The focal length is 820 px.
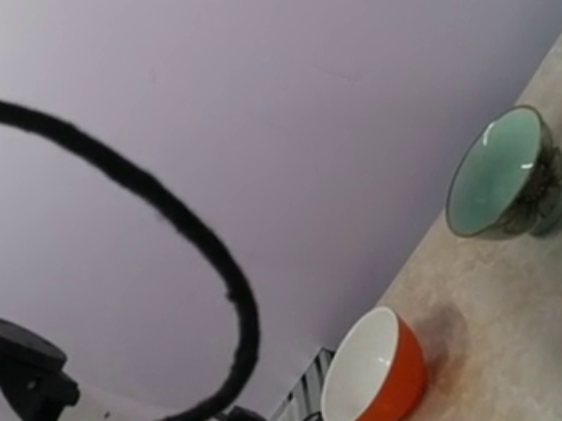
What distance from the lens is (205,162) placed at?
0.867m

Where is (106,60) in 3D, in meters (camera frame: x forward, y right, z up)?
(0.816, -0.178, 0.155)

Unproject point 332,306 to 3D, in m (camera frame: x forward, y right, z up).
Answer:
(0.942, 0.059, -0.111)

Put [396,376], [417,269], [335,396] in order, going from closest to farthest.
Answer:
[396,376] → [335,396] → [417,269]

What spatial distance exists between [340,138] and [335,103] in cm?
3.9

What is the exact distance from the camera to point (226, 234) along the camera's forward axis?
898 mm

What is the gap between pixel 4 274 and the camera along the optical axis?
895mm

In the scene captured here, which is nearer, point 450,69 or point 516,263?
point 516,263

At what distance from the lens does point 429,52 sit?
84.6cm

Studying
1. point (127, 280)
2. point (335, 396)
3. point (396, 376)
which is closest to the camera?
point (396, 376)

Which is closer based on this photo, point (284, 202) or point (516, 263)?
point (516, 263)

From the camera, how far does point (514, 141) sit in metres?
0.682

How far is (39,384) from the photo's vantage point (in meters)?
0.508

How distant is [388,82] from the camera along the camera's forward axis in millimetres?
853

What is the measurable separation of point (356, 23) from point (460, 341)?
0.339 meters

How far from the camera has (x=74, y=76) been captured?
2.685 ft

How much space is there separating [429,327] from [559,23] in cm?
35.6

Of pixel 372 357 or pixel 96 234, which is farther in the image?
pixel 96 234

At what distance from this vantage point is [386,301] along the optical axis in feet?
2.870

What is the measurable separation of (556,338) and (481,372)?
86 mm

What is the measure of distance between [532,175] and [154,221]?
43.3 centimetres

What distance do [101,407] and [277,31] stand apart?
0.435 meters

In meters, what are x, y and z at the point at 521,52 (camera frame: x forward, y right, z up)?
(0.855, 0.257, 0.168)
